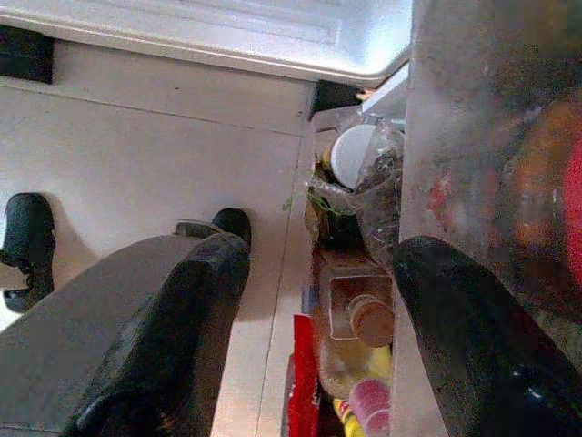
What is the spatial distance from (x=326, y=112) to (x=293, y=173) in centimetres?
11.4

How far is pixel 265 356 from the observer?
66.0cm

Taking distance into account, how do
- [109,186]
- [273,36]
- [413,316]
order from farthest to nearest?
[109,186] → [273,36] → [413,316]

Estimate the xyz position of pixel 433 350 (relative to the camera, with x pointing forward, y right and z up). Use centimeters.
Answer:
(8.2, 3.2, -3.0)

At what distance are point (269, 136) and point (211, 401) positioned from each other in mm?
563

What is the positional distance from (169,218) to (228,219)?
0.321ft

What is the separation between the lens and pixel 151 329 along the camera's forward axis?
0.206ft

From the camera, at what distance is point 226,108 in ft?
1.97

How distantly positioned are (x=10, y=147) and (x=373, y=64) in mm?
577

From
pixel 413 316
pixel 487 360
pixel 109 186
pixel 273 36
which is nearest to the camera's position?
pixel 487 360

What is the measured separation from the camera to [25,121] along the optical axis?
1.915ft

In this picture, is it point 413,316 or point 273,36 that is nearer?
point 413,316

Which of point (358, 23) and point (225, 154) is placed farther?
point (225, 154)

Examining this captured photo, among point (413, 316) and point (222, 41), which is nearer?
point (413, 316)

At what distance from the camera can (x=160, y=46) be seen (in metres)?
0.53

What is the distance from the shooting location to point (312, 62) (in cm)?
50.6

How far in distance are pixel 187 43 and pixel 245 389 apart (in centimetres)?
57.8

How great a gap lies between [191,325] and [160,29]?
1.760ft

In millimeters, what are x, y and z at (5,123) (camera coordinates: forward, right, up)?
(582, -457, 149)

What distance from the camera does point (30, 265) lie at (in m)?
0.59

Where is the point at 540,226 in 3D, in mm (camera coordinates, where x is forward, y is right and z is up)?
(103, 70, -3)

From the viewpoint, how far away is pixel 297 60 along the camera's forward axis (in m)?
0.51

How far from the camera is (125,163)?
0.60 meters
